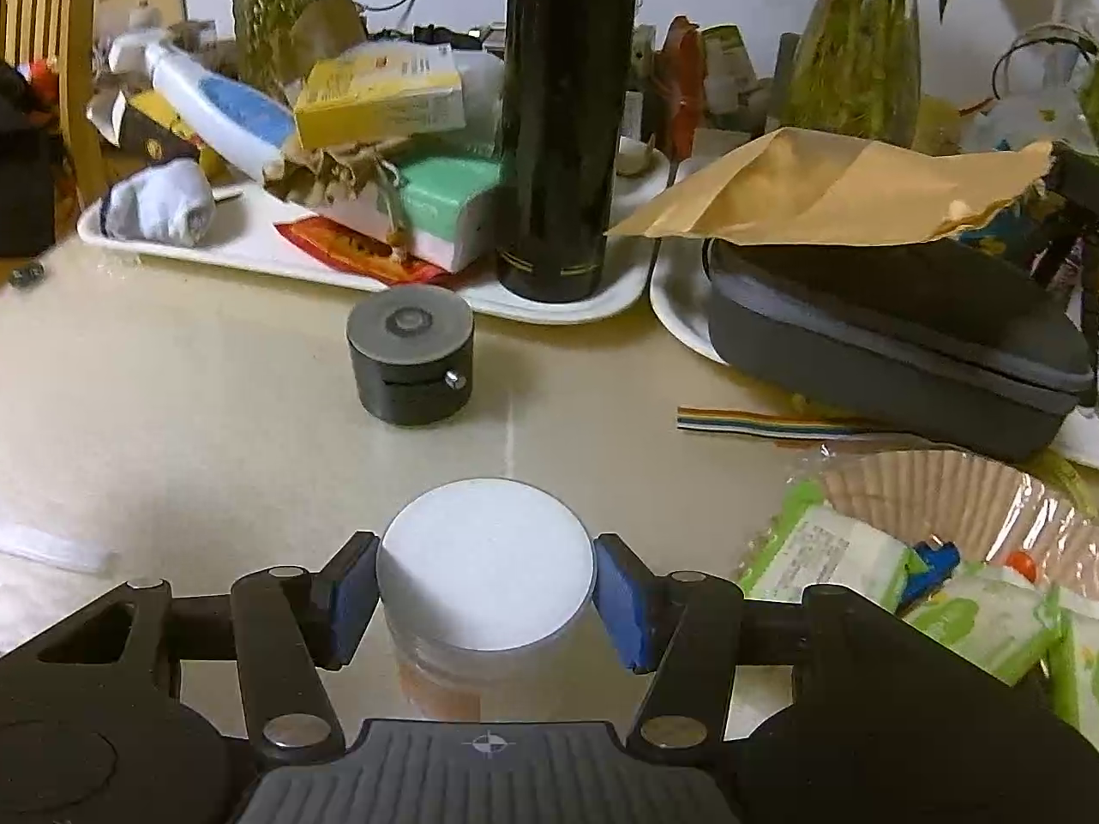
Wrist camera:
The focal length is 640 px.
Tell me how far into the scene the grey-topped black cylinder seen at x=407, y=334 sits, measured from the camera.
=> about 28.4cm
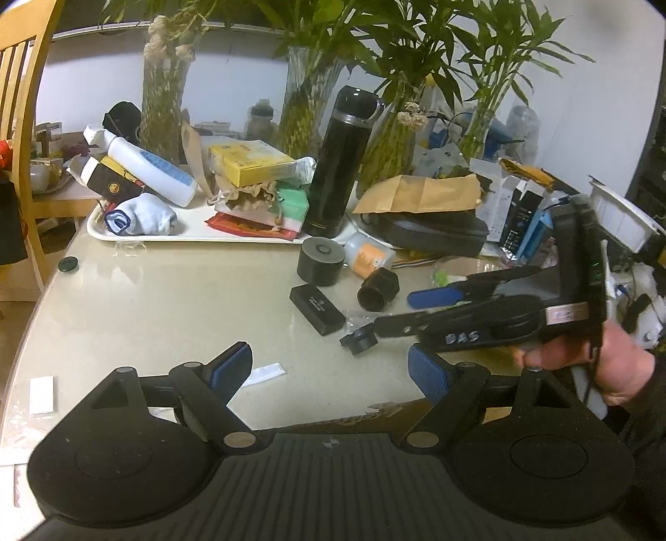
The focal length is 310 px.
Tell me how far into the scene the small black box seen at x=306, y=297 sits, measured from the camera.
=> about 35.1cm
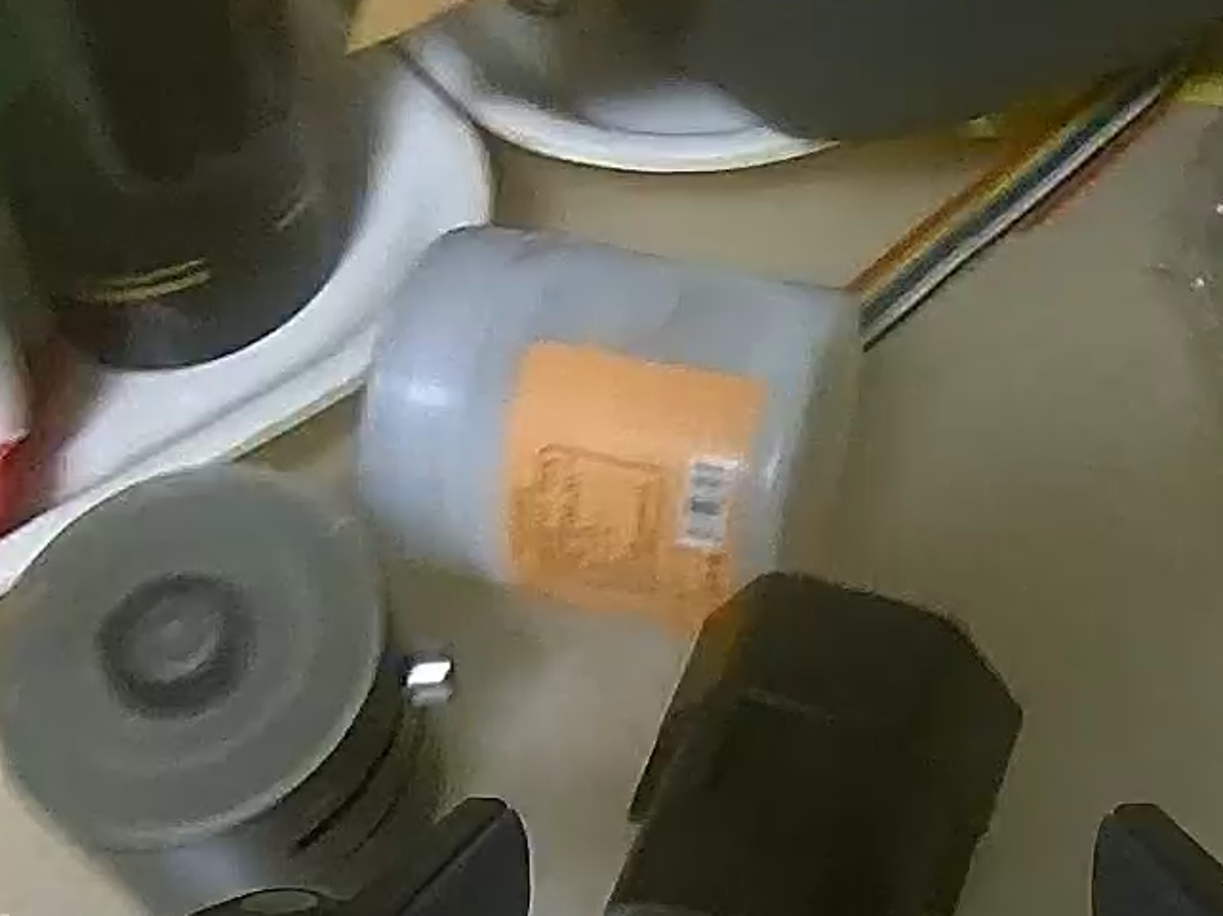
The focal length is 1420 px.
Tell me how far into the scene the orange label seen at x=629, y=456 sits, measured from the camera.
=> about 18.3cm
